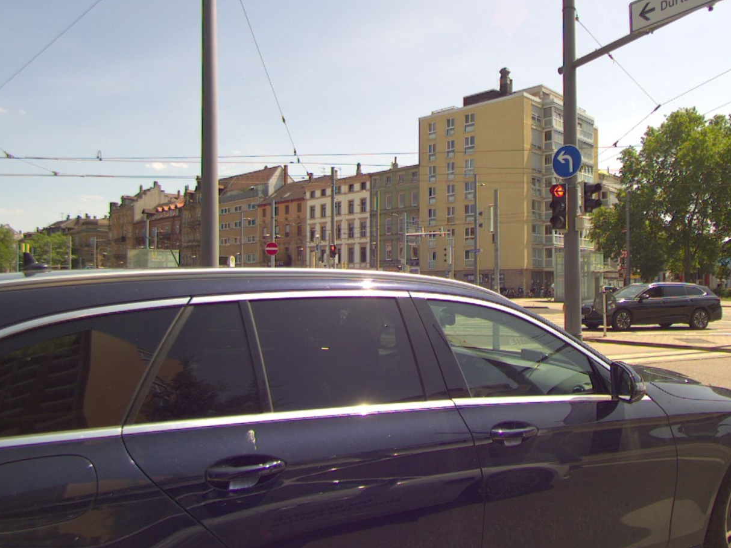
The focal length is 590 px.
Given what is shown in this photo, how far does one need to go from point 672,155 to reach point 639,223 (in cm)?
762

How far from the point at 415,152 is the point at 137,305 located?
7866cm

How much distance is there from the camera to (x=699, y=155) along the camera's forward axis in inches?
2238

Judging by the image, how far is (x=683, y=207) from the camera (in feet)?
218

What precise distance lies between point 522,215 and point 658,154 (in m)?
18.6

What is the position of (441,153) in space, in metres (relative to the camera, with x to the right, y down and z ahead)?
(9.76, -14.76, 75.60)

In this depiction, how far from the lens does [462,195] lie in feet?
241

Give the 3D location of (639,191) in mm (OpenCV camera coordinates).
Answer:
(30769, -8878, 65566)

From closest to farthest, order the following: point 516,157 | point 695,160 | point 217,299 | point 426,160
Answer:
point 217,299, point 695,160, point 516,157, point 426,160

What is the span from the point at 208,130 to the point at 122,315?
314 inches

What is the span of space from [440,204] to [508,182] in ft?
32.9

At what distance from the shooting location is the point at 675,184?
6071 centimetres

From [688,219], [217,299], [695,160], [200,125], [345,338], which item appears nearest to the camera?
[217,299]

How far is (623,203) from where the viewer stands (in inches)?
2418

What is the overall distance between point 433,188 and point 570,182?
1712 cm

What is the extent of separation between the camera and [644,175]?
6780 cm

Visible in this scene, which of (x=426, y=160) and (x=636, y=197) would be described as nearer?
(x=636, y=197)

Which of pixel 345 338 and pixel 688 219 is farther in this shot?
pixel 688 219

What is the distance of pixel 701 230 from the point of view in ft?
235

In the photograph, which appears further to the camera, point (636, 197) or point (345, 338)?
point (636, 197)

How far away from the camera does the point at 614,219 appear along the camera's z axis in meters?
67.6

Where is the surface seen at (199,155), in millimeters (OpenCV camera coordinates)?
(-2544, -1754, 9213)

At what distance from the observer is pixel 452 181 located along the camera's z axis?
244 ft
